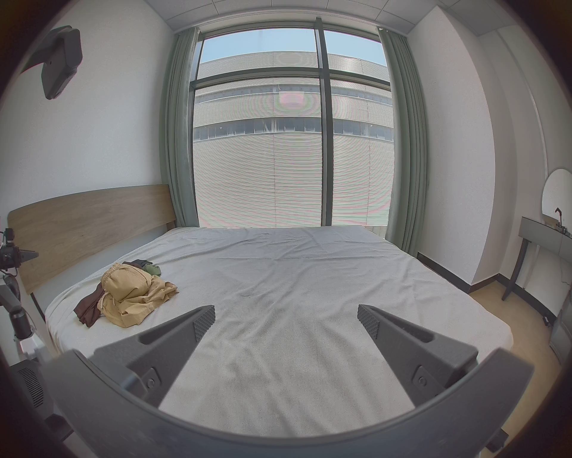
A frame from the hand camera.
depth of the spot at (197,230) 1380 mm
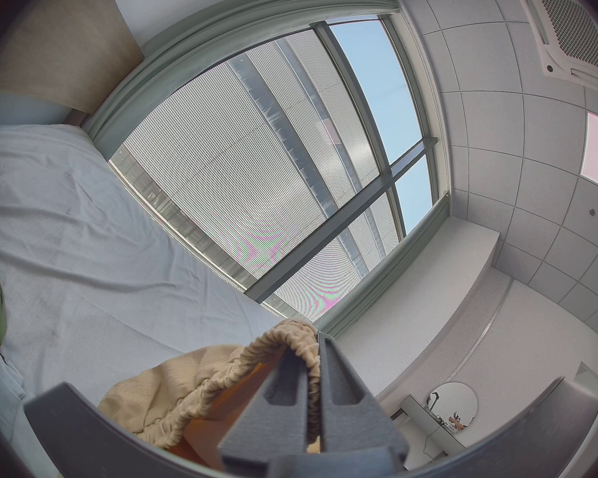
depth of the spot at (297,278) 1486 mm
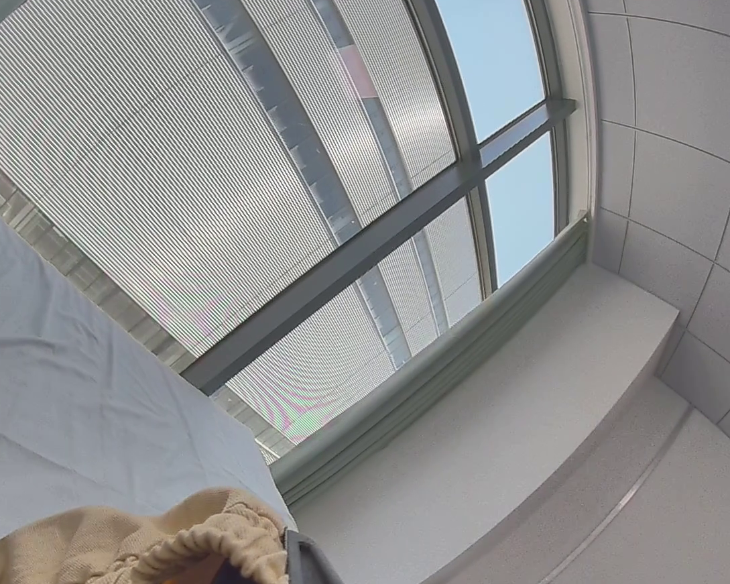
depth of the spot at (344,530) 1642 mm
